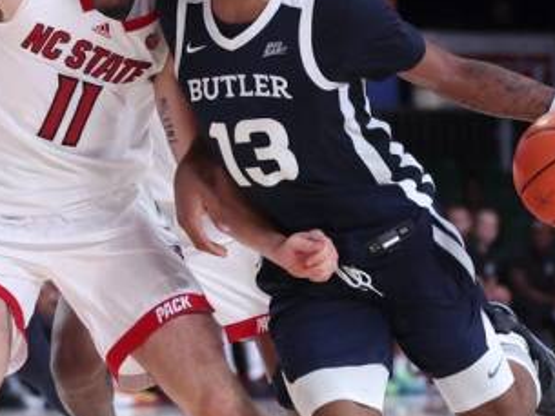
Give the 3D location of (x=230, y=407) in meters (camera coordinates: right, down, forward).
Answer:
(-0.11, 0.46, 4.88)

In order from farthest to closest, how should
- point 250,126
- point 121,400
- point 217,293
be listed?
point 121,400
point 217,293
point 250,126

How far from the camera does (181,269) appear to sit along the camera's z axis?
5.30 m

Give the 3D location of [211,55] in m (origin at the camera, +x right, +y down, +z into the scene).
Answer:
(-0.15, -0.36, 4.93)

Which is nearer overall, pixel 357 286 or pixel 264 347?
pixel 357 286

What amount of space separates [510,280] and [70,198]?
12446 mm

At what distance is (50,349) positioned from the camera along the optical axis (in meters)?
6.92

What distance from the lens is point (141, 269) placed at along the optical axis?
206 inches

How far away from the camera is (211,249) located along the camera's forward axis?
513 cm

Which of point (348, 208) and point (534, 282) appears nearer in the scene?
point (348, 208)

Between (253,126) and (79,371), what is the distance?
161 centimetres

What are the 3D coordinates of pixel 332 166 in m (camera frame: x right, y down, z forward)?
(0.13, -0.10, 4.96)

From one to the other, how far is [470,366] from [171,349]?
717mm

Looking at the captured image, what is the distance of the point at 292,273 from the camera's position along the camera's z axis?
4924 mm

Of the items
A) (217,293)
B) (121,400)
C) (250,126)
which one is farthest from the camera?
(121,400)

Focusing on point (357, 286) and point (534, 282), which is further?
point (534, 282)

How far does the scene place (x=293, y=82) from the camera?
4876 mm

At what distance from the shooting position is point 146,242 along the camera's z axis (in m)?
5.35

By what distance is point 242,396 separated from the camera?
495cm

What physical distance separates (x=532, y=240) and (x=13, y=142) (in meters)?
13.0

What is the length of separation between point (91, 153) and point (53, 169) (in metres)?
0.11

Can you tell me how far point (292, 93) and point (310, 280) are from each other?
1.50 feet

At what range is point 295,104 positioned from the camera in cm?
489
